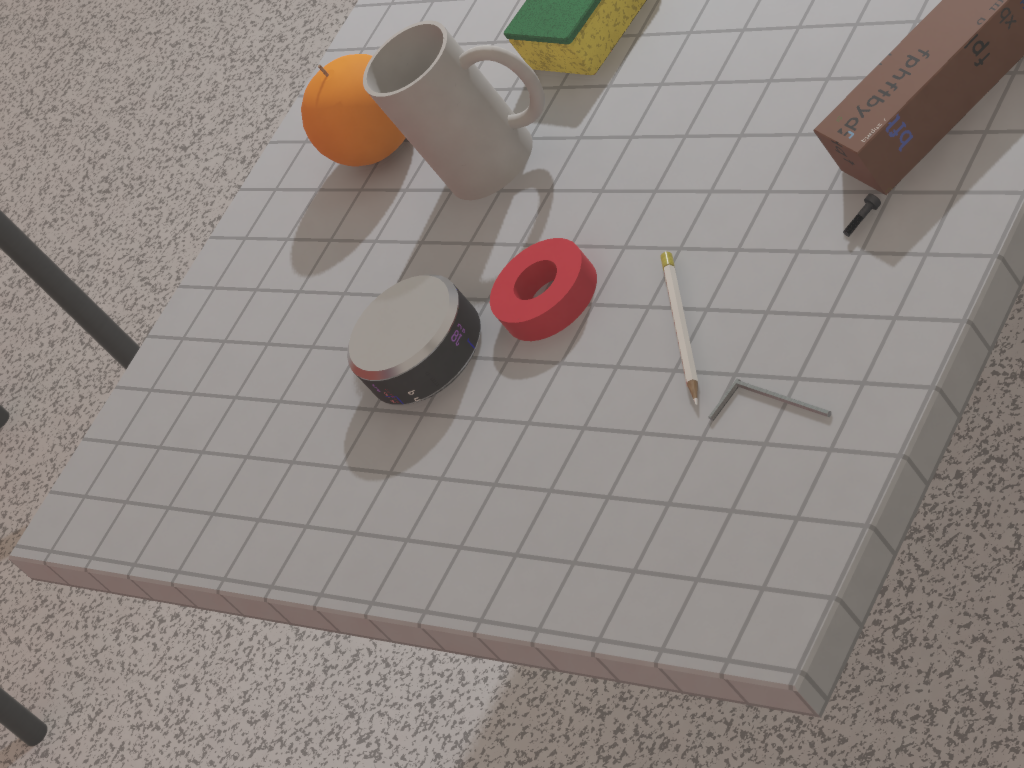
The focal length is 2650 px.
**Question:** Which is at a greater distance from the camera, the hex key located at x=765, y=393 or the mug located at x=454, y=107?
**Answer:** The mug lies farther out.

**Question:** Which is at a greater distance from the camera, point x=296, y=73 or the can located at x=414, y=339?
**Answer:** Point x=296, y=73 lies farther out.

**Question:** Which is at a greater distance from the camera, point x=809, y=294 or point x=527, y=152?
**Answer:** Point x=527, y=152 lies farther out.

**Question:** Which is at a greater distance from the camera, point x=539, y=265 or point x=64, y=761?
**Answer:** Point x=64, y=761 lies farther out.

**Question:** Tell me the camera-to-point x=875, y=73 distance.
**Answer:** That's 1.57 m.

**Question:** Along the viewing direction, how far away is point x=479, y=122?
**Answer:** 1.75 m or so.

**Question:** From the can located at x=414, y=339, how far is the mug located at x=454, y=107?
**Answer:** Around 0.17 m.

